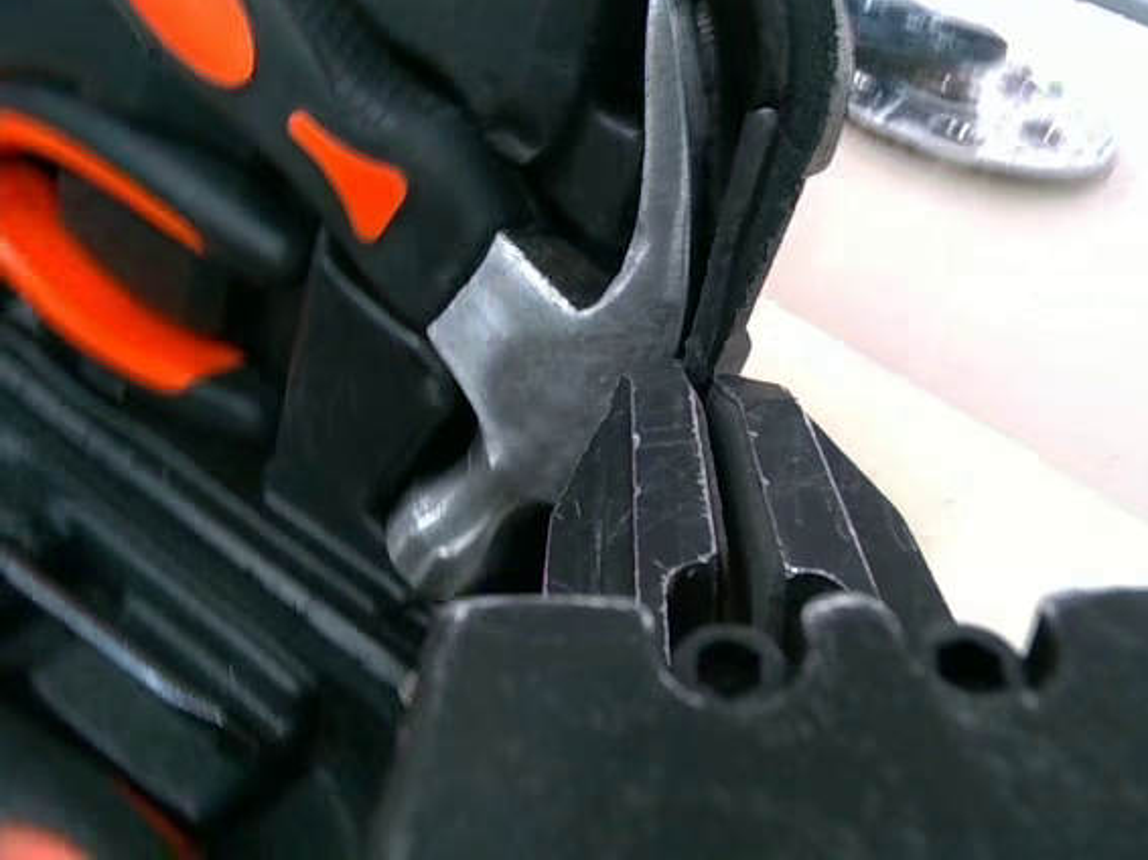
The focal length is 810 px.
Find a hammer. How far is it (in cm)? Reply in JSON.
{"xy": [568, 351], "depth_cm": 11.3}
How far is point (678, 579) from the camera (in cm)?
6.4
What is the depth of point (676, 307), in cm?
10.6
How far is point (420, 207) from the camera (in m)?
0.114
